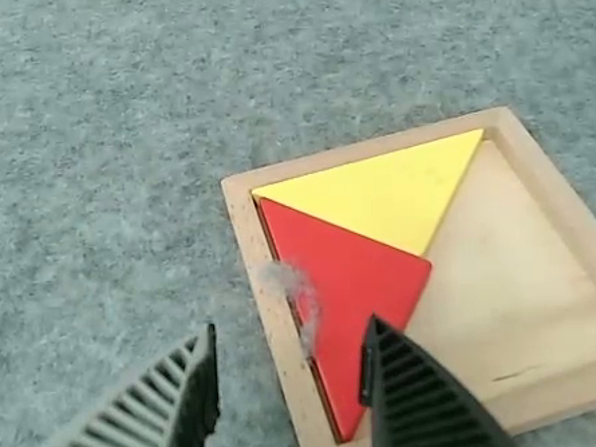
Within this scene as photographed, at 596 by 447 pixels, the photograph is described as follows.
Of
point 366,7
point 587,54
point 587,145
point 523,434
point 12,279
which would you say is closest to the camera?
point 523,434

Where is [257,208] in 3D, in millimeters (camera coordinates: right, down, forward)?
(-15, -6, 228)

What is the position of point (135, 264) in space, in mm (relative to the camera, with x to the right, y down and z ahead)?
(-61, 15, 226)

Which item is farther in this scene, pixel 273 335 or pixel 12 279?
pixel 12 279

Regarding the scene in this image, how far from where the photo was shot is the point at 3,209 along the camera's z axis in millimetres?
247

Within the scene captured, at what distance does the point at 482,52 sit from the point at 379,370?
8.44 inches

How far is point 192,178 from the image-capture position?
0.250m

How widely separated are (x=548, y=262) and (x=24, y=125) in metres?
0.230

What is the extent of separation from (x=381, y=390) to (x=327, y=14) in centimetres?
24.5

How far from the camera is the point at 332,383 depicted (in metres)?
0.184

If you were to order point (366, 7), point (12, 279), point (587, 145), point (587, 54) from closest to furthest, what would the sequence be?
point (12, 279) < point (587, 145) < point (587, 54) < point (366, 7)

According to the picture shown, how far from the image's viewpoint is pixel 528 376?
18.9 centimetres

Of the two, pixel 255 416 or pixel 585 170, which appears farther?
pixel 585 170

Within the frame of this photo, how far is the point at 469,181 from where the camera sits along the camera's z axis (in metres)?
0.236

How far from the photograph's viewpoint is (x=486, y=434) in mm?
93

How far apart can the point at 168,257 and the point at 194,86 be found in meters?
0.097

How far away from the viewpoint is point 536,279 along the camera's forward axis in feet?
0.687

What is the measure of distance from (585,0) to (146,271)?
247 mm

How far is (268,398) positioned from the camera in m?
0.192

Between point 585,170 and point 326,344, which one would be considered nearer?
point 326,344

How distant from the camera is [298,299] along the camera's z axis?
201 mm

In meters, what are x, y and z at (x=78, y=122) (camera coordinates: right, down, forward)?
(-0.100, -0.046, 0.276)

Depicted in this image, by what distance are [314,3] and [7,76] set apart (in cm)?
15.8
